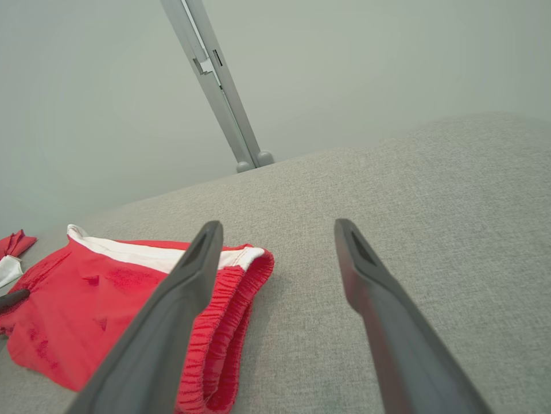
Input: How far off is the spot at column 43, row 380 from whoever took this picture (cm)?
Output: It's 22.5 cm away.
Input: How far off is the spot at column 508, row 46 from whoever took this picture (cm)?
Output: It's 57.9 cm away.
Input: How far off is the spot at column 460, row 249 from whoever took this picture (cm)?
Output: It's 20.1 cm away.
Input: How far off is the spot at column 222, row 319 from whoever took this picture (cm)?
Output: It's 17.9 cm away.
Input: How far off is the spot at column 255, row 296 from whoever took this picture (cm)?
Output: It's 22.2 cm away.
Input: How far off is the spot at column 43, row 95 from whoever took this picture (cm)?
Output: It's 63.2 cm away.
